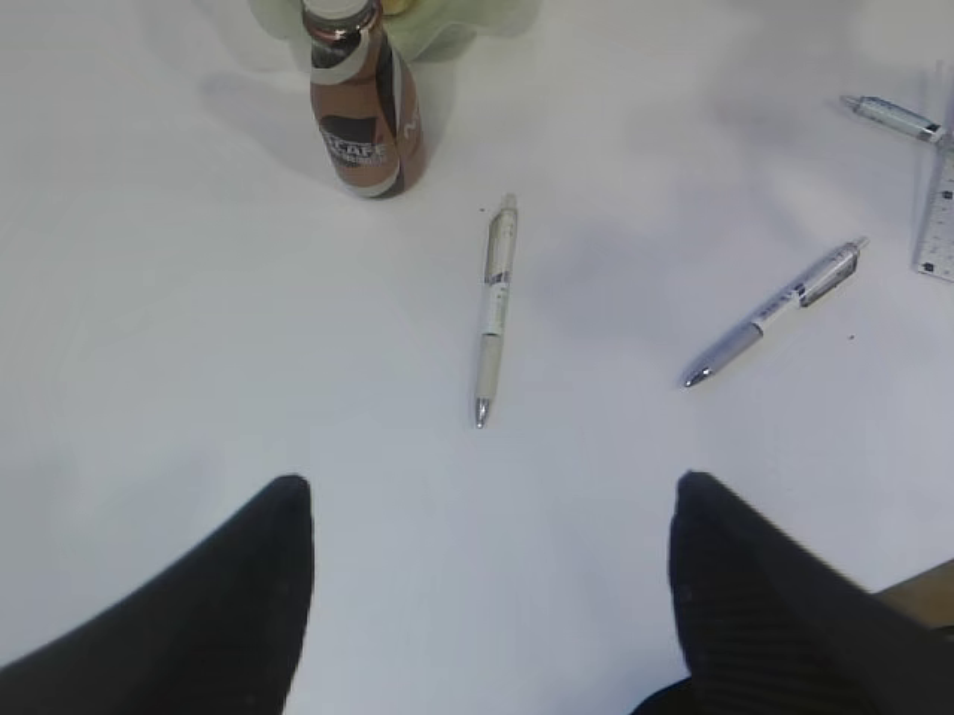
Measuring the gap starting at the gripper and ending at the bottle at 365,107, which direction would the ruler point, from the camera's view, left or right?
left
Would a rightward sideways sweep of the gripper, in the camera's view, be the direction that could clip the bottle at 365,107?
no
